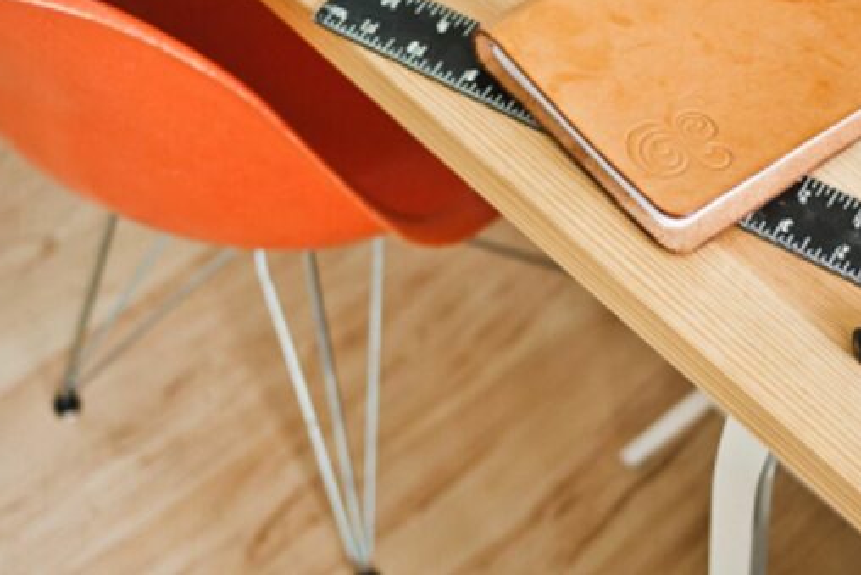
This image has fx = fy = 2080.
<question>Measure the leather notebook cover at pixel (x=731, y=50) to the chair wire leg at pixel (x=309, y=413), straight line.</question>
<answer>Somewhere around 53.1 centimeters.</answer>
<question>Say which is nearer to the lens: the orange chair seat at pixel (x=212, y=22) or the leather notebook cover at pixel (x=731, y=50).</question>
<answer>That would be the leather notebook cover.</answer>
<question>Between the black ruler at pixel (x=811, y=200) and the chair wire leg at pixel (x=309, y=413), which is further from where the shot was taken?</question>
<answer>The chair wire leg lies farther out.</answer>
